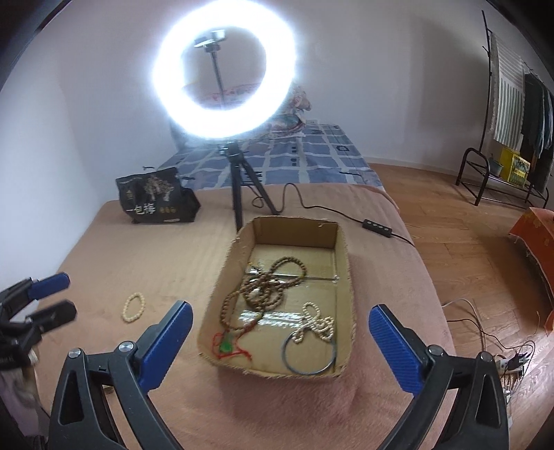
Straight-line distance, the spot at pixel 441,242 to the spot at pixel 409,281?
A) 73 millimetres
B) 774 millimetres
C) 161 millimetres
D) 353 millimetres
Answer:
B) 774 millimetres
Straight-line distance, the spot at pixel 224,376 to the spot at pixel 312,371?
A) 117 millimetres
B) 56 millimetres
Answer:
A) 117 millimetres
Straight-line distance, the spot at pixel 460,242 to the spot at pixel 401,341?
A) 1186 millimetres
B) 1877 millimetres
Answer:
A) 1186 millimetres
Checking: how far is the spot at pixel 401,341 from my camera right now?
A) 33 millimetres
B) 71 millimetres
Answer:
B) 71 millimetres
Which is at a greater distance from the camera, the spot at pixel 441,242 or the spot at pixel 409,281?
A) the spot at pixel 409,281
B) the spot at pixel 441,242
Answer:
B) the spot at pixel 441,242
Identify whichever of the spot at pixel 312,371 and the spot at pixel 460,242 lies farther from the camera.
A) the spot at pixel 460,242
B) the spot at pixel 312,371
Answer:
A) the spot at pixel 460,242
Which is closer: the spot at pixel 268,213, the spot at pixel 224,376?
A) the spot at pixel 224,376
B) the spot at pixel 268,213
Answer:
A) the spot at pixel 224,376
